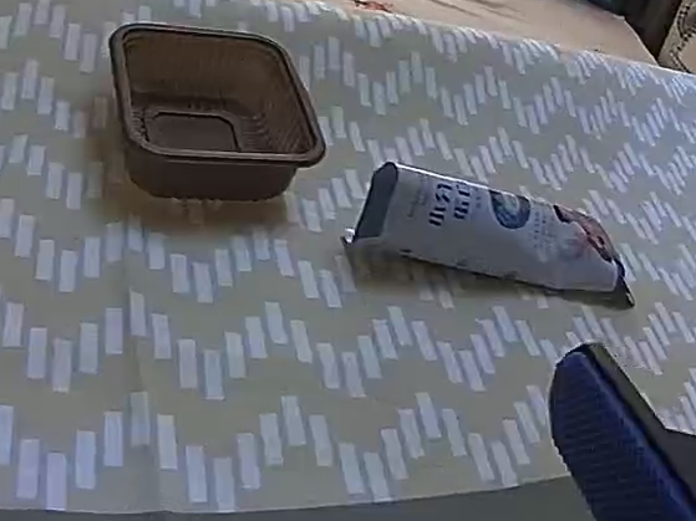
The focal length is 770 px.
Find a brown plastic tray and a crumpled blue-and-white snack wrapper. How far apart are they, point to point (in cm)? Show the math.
Brown plastic tray: at (213, 111), depth ~ 29.1 cm
Crumpled blue-and-white snack wrapper: at (491, 231), depth ~ 24.9 cm
Gap across the image ~ 10.4 cm
Depth gap = 29.1 - 24.9 = 4.2 cm
Total distance = sqrt(gap across the image**2 + depth gap**2) = sqrt(10.4**2 + 4.2**2) = 11.2 cm
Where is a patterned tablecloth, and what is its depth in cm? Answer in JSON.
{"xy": [49, 328], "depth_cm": 20.1}
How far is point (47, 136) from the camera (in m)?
0.264
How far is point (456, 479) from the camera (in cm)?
19.3
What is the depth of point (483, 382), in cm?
22.4
